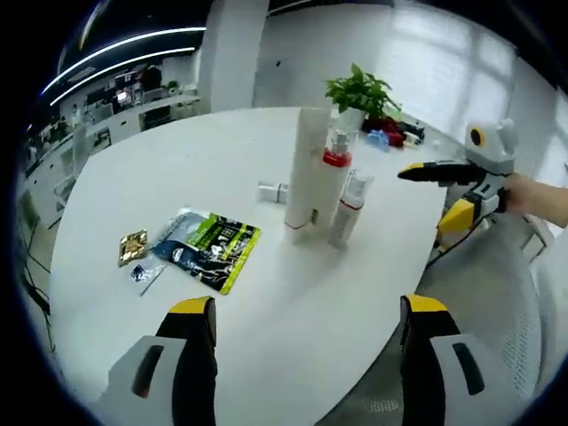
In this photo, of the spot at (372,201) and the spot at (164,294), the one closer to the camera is the spot at (164,294).
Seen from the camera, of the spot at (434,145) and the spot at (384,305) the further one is the spot at (434,145).
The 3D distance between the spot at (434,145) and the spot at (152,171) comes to 195.3 cm.
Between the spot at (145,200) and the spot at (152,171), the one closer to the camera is the spot at (145,200).
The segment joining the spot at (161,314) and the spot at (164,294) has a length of 2.9 cm.
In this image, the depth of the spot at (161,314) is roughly 15.6 cm.
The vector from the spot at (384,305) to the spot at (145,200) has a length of 47.1 cm.
